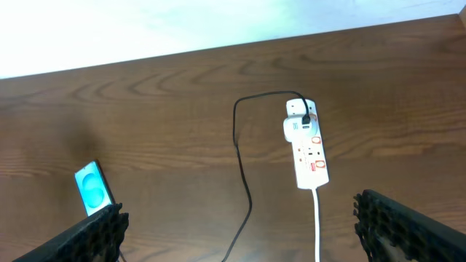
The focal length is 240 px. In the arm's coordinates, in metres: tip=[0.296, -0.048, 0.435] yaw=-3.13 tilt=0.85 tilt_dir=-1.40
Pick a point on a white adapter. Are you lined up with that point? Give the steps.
White adapter: at (303, 135)
Where the gripper would land, going straight down: (267, 228)
Offset right in the image ≈ 0.087 m
Offset up in the image ≈ 0.182 m
Image right, in the arm's axes = (cos(yaw), sin(yaw)) = (cos(-3.13), sin(-3.13)) = (-1.000, -0.012)
Image up, in the arm's axes = (-sin(yaw), cos(yaw)) = (0.012, -1.000)
Move = offset right × image right + offset up × image up = 0.087 × (-1.000, -0.012) + 0.182 × (0.012, -1.000) = (-0.085, -0.183) m
New position = tip + move = (0.296, -0.048) + (-0.085, -0.183) = (0.211, -0.231) m
Distance to move = √((-0.085)² + (-0.183)²) = 0.202 m
Lined up (within 0.02 m)? 0.202 ≥ 0.02, so no
